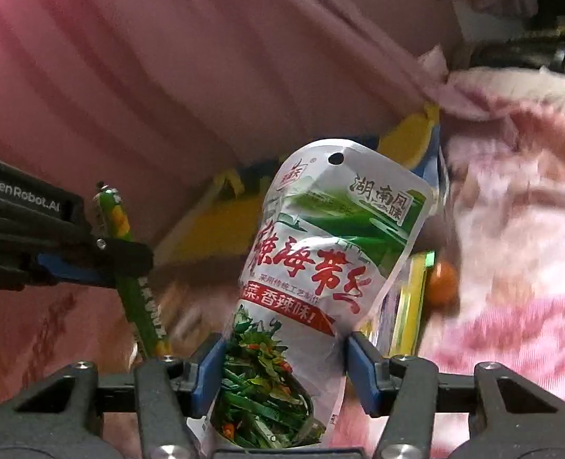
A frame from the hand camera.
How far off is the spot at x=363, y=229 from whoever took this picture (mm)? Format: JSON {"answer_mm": 146}
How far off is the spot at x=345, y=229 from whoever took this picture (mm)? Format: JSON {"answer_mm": 145}
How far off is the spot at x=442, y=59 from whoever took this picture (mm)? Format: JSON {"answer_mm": 504}
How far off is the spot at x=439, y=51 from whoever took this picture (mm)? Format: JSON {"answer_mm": 504}
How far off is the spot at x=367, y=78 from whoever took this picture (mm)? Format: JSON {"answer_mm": 487}
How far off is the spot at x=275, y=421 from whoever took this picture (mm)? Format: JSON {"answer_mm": 120}
